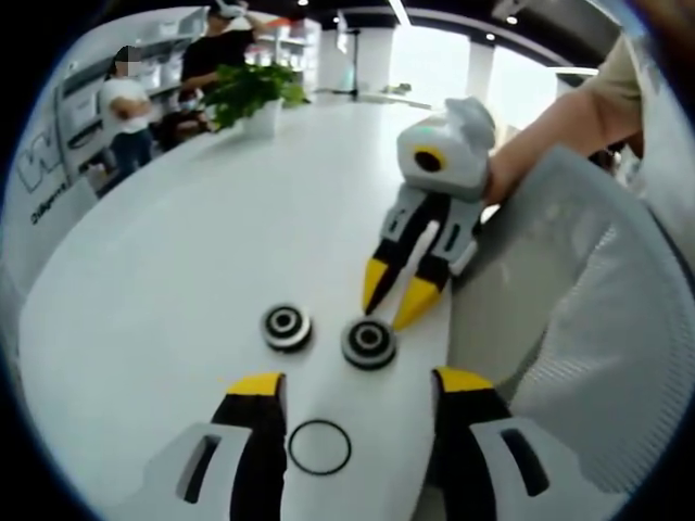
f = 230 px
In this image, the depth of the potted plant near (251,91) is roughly 49.0cm.
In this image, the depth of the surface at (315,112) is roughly 104.3cm.
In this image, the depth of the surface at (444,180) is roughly 16.9cm.
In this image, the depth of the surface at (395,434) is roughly 13.4cm.
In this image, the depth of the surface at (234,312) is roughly 20.1cm.
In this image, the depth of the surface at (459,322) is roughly 23.4cm.
